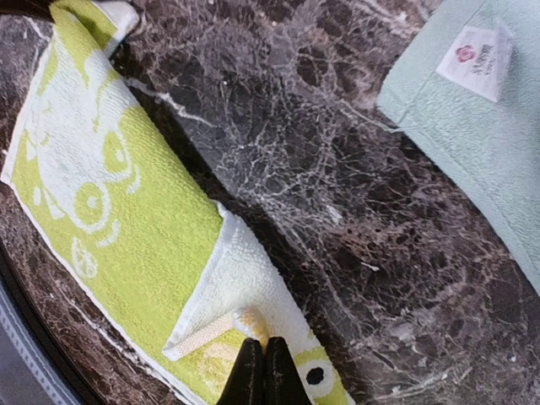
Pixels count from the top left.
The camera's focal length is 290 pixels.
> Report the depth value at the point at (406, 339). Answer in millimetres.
120 millimetres.
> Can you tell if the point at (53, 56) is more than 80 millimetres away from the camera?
Yes.
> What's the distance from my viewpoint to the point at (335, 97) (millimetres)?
118 millimetres.
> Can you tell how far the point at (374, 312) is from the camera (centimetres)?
12.3 centimetres.
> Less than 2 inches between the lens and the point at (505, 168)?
No.
